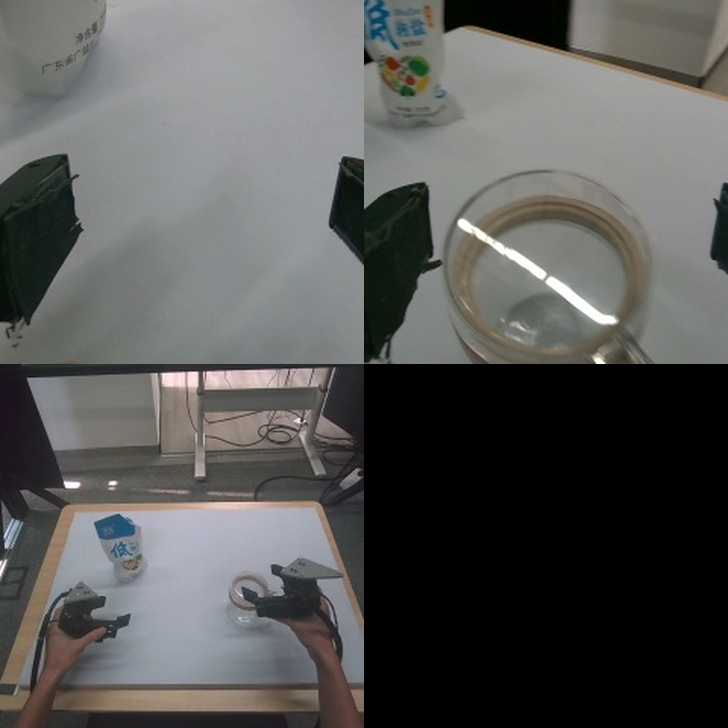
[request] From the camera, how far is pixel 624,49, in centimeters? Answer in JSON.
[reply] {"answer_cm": 169.0}
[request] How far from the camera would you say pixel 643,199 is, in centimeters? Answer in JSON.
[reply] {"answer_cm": 28.8}
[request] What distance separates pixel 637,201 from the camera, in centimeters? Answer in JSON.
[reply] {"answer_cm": 28.6}
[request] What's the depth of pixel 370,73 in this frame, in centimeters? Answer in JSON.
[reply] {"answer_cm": 47.4}
